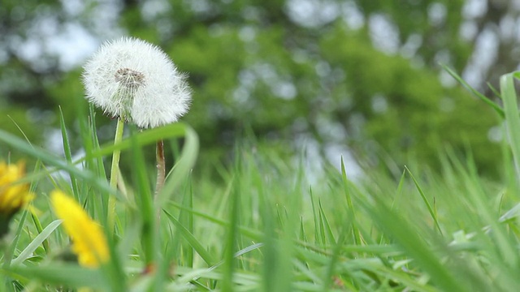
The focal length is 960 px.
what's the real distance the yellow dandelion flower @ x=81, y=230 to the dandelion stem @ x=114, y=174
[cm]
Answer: approximately 15.7 cm
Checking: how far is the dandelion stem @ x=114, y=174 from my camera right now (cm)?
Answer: approximately 52.8 cm
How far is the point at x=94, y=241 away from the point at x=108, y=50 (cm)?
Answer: approximately 24.3 cm
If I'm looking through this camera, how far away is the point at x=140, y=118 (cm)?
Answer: approximately 57.3 cm
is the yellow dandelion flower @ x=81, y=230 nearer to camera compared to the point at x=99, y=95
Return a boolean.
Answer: true
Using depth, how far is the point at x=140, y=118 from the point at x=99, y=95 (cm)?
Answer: approximately 3.5 cm
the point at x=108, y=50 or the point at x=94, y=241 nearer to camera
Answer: the point at x=94, y=241
